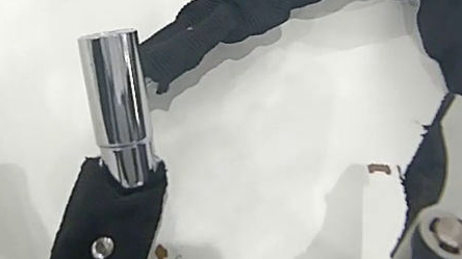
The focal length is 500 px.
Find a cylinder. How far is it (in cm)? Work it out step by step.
Location: (112, 70)
Edges: (106, 31), (133, 188)
Span in the image = √((133 − 106)² + (188 − 31)²) = 159 px
Real span ≈ 4.9 cm
Depth = focal length × real span / span in the image = 500 × 4.9 / 159 = 15.4 cm
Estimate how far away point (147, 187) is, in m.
0.16
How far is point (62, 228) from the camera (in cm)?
15.9
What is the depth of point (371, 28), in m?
0.20
